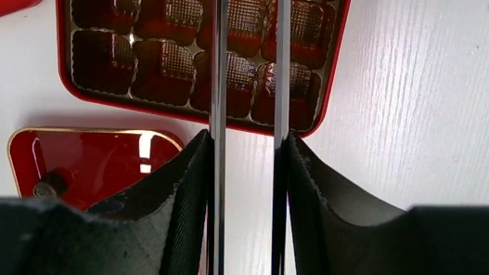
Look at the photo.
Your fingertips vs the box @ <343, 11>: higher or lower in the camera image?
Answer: Lower.
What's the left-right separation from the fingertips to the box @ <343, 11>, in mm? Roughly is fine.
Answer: Right: 54 mm.
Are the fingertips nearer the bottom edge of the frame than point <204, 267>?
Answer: No.
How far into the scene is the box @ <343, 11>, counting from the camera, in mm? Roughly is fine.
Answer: About 209 mm.
